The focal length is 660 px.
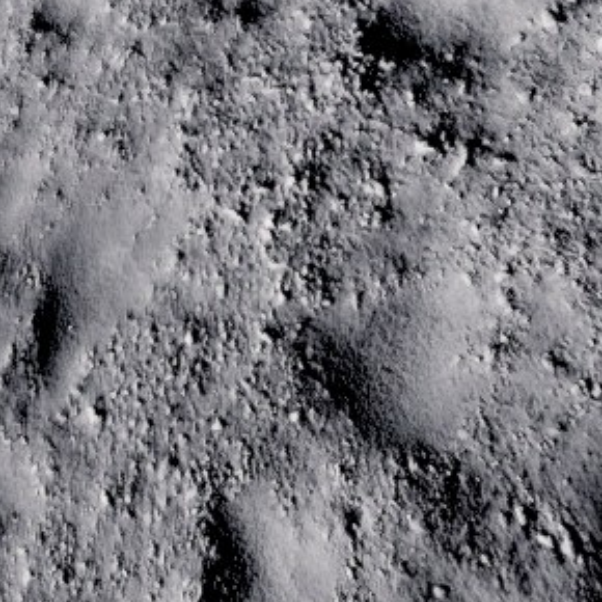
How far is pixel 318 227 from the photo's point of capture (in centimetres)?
399

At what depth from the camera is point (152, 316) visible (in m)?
4.41

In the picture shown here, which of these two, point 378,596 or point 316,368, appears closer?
point 378,596

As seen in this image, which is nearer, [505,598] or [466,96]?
[505,598]

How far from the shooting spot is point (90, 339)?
462cm

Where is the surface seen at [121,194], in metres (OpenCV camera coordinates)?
(-1.38, -0.82, 5.03)

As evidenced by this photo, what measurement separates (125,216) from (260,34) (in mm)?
1687

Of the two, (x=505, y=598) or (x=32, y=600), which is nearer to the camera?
(x=505, y=598)

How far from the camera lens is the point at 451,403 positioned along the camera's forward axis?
10.6 ft

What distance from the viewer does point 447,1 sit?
4.12 metres

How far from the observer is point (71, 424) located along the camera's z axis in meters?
4.41

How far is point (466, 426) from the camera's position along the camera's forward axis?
3151mm

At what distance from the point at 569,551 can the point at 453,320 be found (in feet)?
3.78

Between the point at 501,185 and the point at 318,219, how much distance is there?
1079 mm

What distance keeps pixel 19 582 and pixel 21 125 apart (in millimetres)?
4013

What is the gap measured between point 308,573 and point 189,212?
2489mm

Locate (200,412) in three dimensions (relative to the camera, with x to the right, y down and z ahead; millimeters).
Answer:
(-601, 656, 3937)

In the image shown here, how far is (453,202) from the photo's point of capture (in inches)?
142

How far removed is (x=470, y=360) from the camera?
325 cm

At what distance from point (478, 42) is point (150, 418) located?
9.81ft

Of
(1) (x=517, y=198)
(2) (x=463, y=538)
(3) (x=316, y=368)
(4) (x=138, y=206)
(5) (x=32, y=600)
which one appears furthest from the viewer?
(4) (x=138, y=206)

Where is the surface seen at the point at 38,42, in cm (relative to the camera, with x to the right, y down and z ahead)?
(-262, -258, 650)

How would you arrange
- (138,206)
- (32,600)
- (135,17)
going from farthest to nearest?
(135,17) > (138,206) > (32,600)
